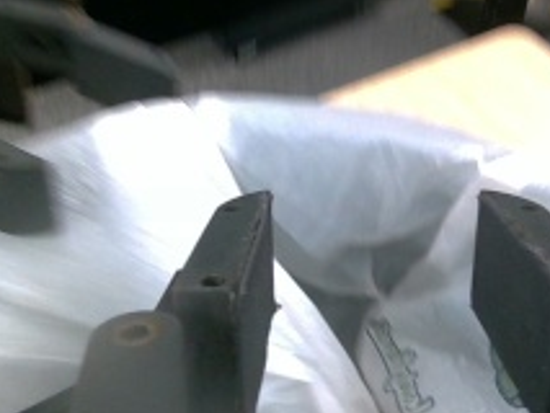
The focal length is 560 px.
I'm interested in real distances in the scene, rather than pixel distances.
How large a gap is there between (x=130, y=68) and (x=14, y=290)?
7.3 centimetres

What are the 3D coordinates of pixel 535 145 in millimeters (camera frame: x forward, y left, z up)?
(496, -241, 56)

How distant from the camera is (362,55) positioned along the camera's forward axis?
5.349 ft

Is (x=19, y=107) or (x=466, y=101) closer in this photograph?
(x=19, y=107)

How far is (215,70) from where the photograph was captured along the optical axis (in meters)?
1.635

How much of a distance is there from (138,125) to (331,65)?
4.945ft

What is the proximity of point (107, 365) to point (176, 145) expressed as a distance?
11.8 cm

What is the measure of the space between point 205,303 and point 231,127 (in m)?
0.112

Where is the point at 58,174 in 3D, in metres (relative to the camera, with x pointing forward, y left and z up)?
(0.162, 0.060, 0.009)

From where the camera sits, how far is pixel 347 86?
5.113ft

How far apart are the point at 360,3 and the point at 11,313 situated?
168.2cm

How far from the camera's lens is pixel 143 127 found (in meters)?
0.173

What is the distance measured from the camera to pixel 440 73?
0.574 meters

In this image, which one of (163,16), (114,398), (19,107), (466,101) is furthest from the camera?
(163,16)

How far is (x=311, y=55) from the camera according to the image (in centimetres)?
164.9

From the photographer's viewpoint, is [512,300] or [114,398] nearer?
[114,398]

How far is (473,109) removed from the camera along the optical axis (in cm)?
53.4

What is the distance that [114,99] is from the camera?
18.8cm

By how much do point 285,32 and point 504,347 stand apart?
5.273 ft

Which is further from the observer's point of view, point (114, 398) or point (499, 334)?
point (499, 334)

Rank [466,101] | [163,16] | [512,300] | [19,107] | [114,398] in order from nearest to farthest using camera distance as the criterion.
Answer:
[114,398] < [512,300] < [19,107] < [466,101] < [163,16]

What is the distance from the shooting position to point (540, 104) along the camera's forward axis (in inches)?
20.84

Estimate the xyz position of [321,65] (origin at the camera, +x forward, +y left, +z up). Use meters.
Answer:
(1.619, -0.138, 0.409)
